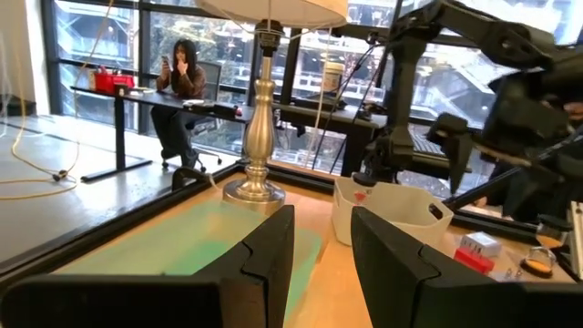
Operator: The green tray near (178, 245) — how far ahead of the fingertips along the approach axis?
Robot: roughly 0.259 m
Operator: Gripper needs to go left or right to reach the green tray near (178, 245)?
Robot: left
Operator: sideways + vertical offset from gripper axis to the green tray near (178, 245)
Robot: left by 0.176 m; down by 0.193 m
